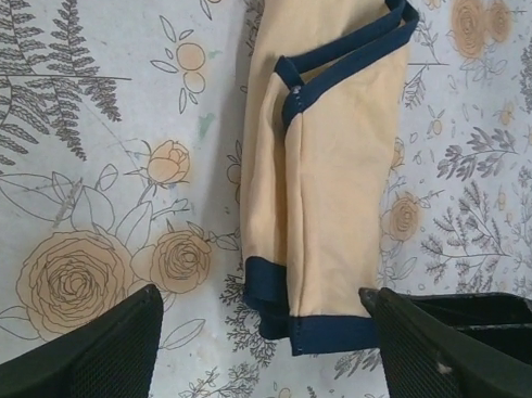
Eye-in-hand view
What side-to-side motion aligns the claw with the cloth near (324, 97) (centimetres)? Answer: right by 2.2
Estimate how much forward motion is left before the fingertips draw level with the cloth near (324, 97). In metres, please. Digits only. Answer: 0.092
